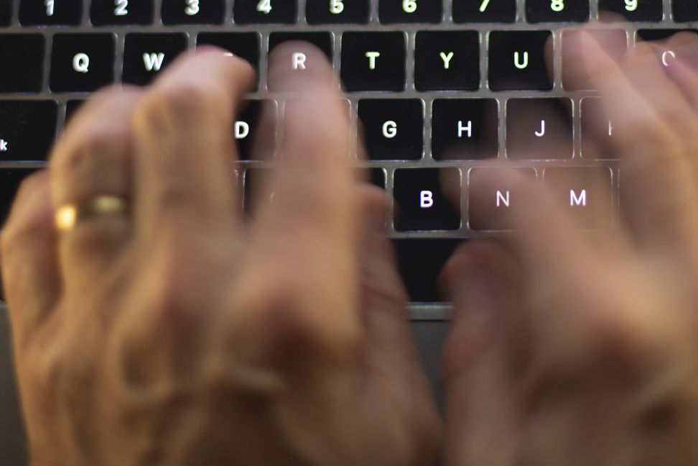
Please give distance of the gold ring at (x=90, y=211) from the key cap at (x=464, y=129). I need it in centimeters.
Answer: They're about 9.7 centimeters apart.
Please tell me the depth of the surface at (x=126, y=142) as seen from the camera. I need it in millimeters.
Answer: About 236 millimeters from the camera.
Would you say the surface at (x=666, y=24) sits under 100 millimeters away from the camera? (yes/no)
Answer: no
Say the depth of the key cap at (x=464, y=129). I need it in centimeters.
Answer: About 27.0 centimeters from the camera.
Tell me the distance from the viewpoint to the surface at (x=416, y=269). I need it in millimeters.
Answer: Roughly 264 millimeters.
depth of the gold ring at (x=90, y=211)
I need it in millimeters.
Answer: Around 231 millimeters.
